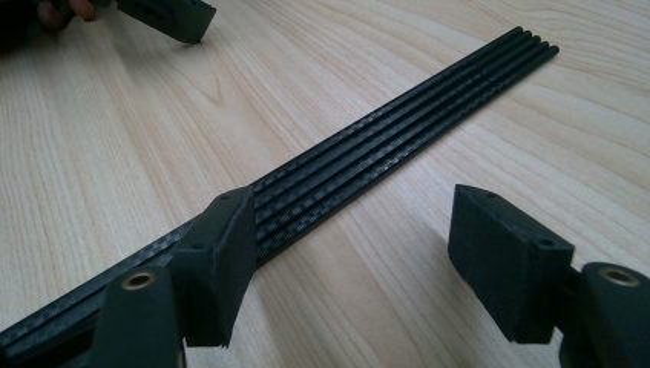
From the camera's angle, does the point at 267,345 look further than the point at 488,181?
No

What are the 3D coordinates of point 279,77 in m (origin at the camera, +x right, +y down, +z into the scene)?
(-0.021, -0.051, 0.158)

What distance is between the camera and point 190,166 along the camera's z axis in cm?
13.5

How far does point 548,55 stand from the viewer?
0.14 meters

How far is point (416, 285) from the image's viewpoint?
102 mm

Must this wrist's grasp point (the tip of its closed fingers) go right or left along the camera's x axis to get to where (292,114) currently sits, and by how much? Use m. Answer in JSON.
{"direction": "left", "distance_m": 0.023}

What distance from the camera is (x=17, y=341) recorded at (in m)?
0.10

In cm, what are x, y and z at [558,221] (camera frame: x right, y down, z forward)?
(7.6, 1.2, 10.8)

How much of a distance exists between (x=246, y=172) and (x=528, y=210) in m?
0.10

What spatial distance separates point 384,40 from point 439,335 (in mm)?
134

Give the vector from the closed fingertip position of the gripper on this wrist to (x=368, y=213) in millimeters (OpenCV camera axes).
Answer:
(7, 4, 4)

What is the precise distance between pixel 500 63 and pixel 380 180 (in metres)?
0.08

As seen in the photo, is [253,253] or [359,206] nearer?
[253,253]

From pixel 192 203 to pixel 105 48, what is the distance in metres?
0.13

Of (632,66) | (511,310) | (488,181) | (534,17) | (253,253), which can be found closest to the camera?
(511,310)

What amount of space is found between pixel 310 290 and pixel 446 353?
0.04 meters

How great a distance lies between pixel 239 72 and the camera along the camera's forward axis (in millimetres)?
163

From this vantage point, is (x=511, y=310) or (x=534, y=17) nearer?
(x=511, y=310)

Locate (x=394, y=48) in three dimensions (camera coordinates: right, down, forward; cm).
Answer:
(3.4, -6.5, 16.1)

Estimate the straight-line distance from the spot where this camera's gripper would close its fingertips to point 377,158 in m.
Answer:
0.02

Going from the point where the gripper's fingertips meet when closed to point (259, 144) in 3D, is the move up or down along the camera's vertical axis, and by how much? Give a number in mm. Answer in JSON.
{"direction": "up", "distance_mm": 23}

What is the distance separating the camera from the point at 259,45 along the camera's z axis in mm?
174

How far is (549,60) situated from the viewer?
0.478ft

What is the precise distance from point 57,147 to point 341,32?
144 millimetres

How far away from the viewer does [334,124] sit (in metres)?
0.14

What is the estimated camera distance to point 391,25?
6.71 inches

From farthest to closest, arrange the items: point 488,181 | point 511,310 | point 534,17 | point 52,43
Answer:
point 52,43 > point 534,17 > point 488,181 > point 511,310
